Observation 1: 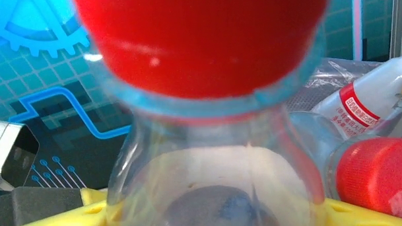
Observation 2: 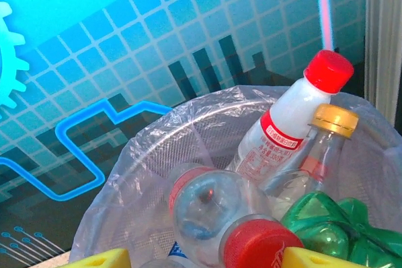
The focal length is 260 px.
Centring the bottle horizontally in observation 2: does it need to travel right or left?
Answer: left
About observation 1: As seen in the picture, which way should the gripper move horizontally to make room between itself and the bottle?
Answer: left
